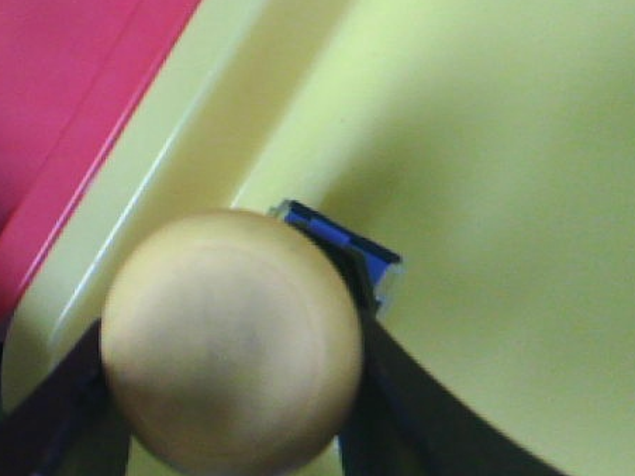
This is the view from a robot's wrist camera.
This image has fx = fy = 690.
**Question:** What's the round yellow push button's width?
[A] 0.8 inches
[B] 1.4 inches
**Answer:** B

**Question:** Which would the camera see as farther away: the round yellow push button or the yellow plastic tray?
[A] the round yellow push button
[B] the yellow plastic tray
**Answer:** B

